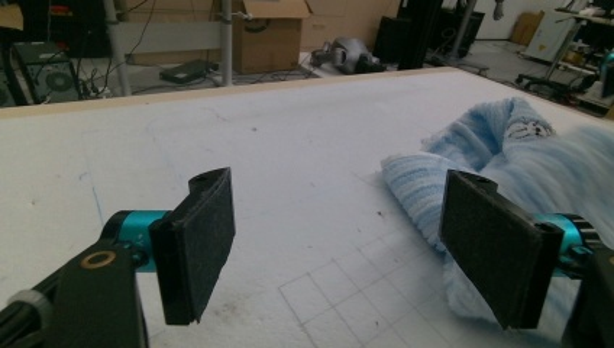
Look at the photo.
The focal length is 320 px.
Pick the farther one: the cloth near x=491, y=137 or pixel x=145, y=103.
Pixel x=145, y=103.
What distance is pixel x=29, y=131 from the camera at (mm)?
~266 mm.
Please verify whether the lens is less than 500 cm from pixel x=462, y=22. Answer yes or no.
Yes.
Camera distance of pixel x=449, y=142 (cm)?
~28.0 cm.
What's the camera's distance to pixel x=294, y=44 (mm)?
~2475 mm.
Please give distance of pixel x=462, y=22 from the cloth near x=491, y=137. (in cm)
~352.6 cm.
